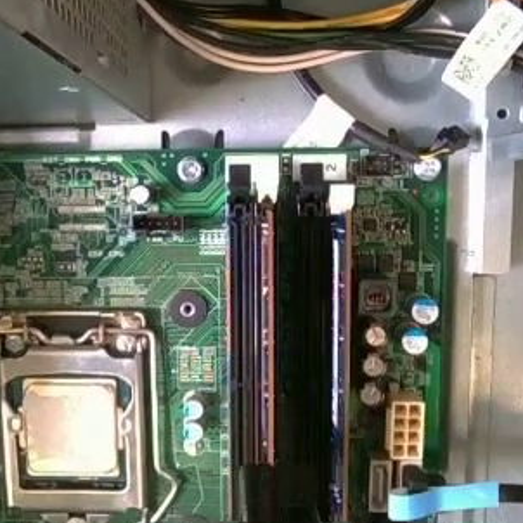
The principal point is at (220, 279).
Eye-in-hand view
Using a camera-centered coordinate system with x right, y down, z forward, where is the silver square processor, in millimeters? (-48, 49, 219)
